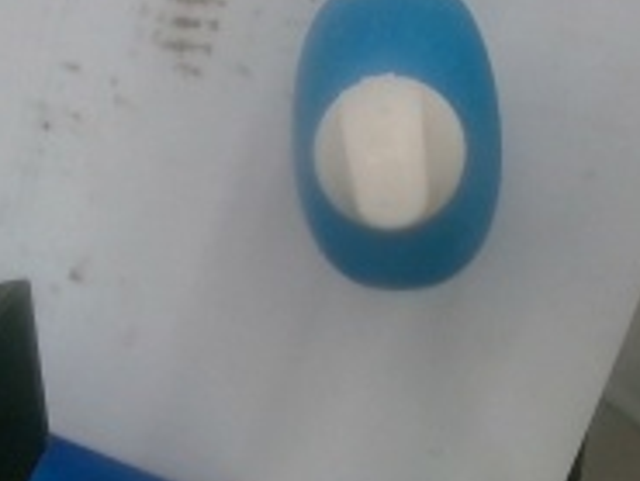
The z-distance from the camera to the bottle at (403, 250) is 0.174 m.
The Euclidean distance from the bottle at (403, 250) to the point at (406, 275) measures 0.015 m.
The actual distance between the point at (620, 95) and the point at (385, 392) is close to 0.171 m.
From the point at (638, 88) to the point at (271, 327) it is 0.197 m.
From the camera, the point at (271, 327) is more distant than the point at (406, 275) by 0.175 m.
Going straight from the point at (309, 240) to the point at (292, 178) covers 0.030 m.
